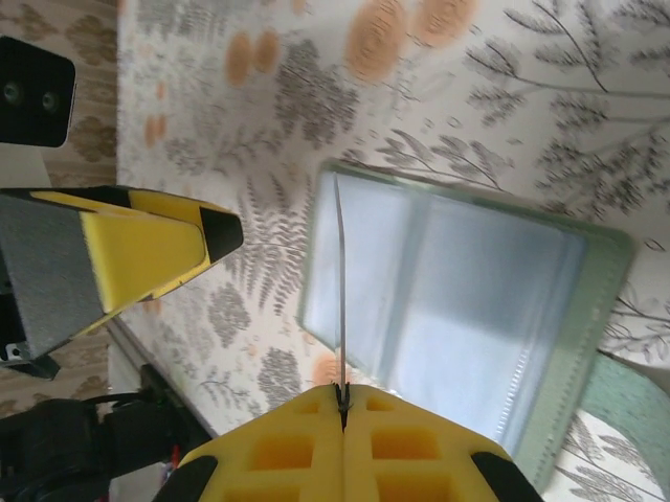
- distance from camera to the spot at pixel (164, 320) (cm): 46.3
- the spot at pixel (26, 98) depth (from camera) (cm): 17.0
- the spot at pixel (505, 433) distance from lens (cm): 15.9
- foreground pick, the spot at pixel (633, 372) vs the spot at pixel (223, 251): spot at pixel (633, 372)
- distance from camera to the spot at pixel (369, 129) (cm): 21.2
